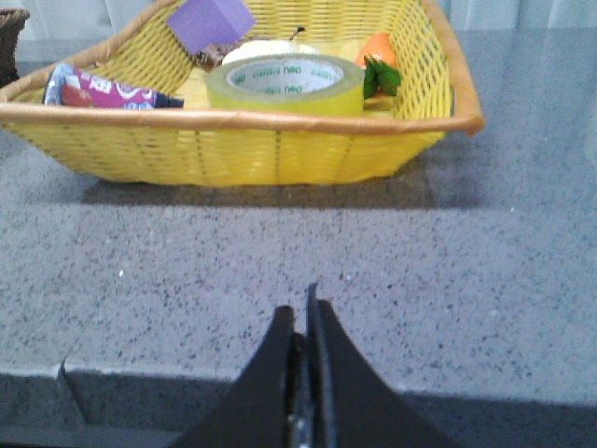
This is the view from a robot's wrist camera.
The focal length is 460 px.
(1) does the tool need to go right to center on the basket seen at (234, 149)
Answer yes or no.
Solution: No
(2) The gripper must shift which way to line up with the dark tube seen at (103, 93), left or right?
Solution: left
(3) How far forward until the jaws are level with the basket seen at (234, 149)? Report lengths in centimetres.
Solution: 16.6
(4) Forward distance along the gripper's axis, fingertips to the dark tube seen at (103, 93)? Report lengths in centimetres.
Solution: 19.8
